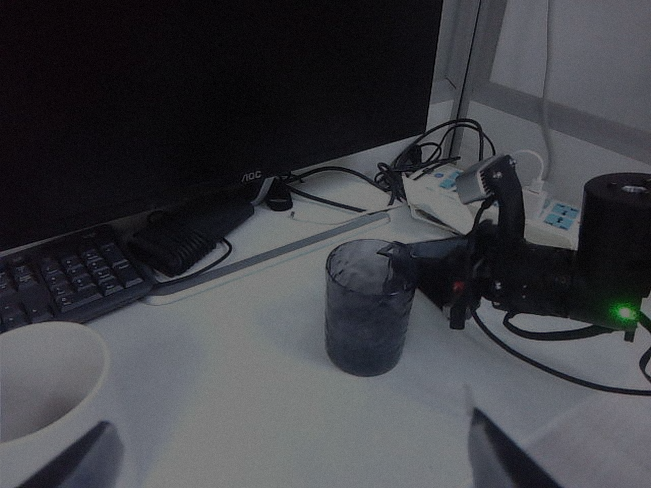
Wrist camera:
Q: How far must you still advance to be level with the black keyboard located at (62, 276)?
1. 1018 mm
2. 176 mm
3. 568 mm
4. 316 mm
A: 4
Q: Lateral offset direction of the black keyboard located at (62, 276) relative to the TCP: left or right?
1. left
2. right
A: 1
